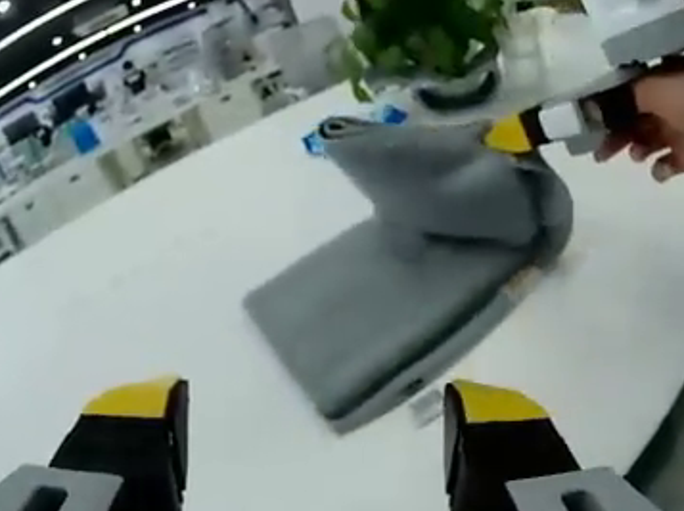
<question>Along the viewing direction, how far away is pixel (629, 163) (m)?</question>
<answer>0.373 m.</answer>
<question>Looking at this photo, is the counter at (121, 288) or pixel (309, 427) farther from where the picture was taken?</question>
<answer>The counter at (121, 288).</answer>
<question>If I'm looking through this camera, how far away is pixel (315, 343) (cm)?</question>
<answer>32.2 cm.</answer>
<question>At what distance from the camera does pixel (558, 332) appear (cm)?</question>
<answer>25.1 cm.</answer>
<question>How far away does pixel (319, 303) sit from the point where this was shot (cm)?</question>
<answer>36.2 cm.</answer>
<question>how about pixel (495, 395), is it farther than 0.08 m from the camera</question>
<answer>Yes.</answer>
